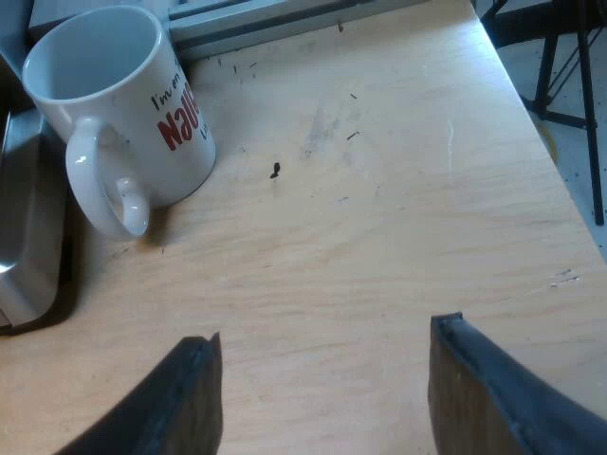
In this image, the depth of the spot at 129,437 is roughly 8 centimeters.
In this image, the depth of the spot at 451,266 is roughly 31 centimeters.
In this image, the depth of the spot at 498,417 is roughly 9 centimeters.
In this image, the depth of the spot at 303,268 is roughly 33 centimeters.
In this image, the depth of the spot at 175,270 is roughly 34 centimeters.
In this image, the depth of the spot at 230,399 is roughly 29 centimeters.
